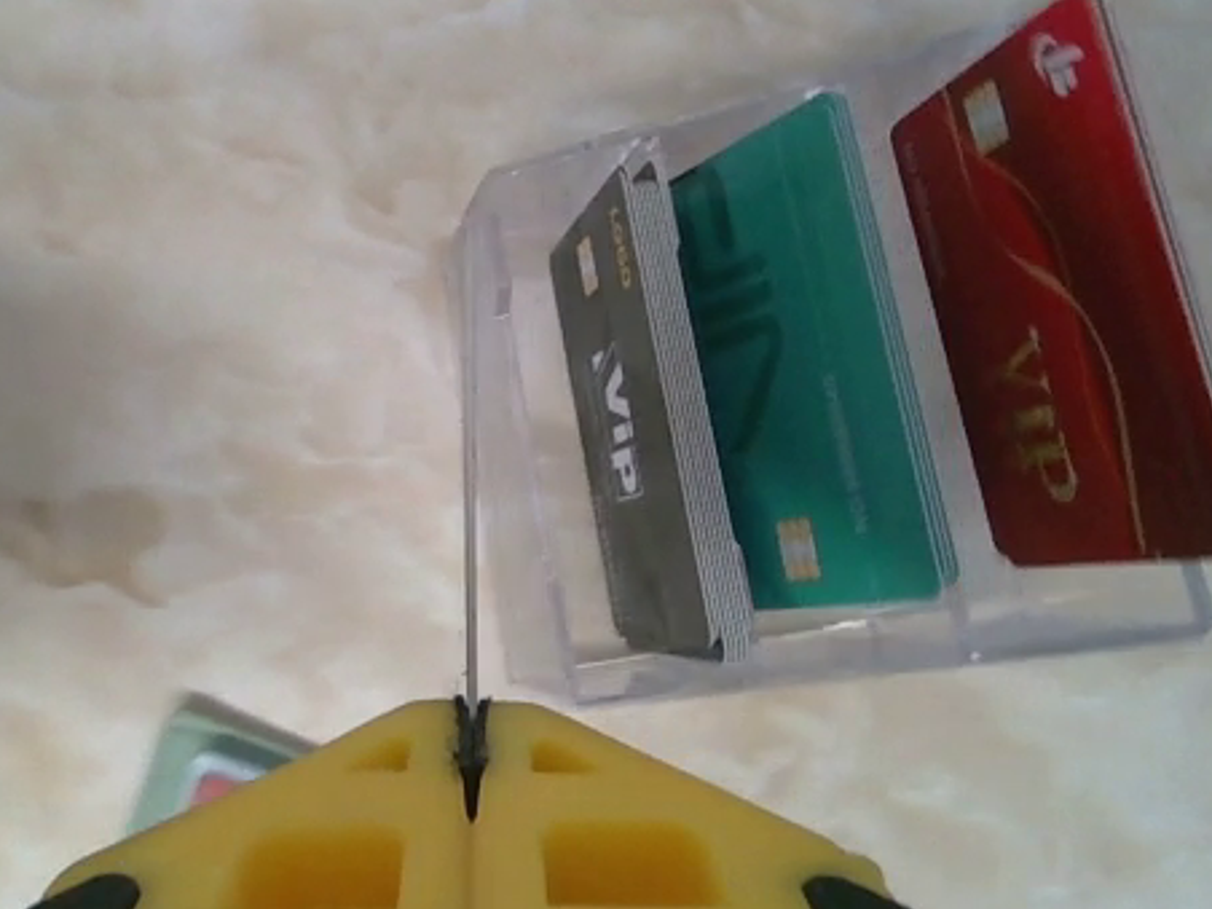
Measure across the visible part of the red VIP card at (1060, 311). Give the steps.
Physical span ≈ 8.6 cm
Edges: (984, 58), (1135, 559)
Span in pixels = √((1135 - 984)² + (559 - 58)²) = 523 px
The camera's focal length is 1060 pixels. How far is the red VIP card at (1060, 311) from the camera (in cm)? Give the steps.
Distance from the camera = focal length · physical span / span in pixels = 1060 · 8.6 / 523 = 17.4 cm
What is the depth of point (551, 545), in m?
0.238
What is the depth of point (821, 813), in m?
0.219
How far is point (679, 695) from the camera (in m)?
0.228
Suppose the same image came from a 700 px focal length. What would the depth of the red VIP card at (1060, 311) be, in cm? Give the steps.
Distance from the camera = focal length · physical span / span in pixels = 700 · 8.6 / 523 = 11.5 cm
